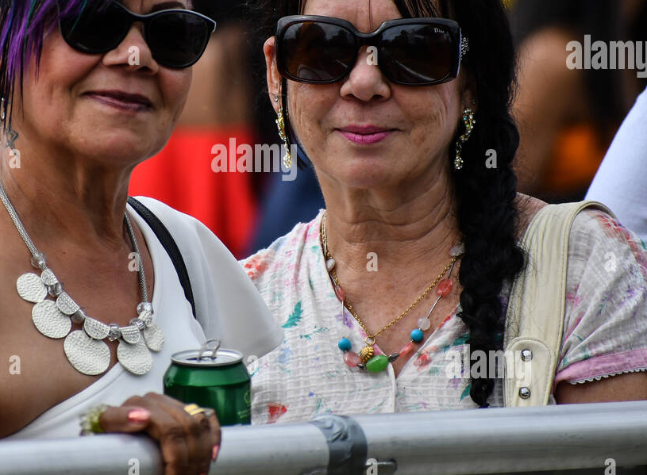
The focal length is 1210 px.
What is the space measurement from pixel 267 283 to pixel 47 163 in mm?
762

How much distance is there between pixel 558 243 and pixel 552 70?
6.83 feet

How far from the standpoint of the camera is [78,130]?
2.18m

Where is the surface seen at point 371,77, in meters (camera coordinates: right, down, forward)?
(0.10, -0.34, 2.54)

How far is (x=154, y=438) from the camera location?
5.35ft

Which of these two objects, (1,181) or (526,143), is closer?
(1,181)

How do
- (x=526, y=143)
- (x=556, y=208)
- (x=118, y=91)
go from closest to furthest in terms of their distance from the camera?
(x=118, y=91) → (x=556, y=208) → (x=526, y=143)

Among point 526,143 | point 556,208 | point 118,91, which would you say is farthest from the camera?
point 526,143

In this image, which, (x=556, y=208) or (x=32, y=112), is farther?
(x=556, y=208)

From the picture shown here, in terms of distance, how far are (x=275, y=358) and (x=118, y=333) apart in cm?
59

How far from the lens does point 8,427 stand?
1.97m

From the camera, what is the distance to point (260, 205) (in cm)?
425

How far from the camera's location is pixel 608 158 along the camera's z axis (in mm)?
2940

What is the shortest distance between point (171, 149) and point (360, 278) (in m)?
1.51

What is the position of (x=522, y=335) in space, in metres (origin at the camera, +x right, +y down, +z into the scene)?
(0.40, 0.20, 2.47)

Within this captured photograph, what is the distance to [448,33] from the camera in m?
2.57

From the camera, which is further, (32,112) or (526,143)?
(526,143)

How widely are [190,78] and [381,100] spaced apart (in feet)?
1.50

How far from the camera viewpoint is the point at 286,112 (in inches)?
113

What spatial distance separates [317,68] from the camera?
8.46ft

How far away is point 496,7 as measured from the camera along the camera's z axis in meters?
2.76

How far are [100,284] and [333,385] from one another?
0.61m

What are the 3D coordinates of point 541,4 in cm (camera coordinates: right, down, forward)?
(78, -84, 437)
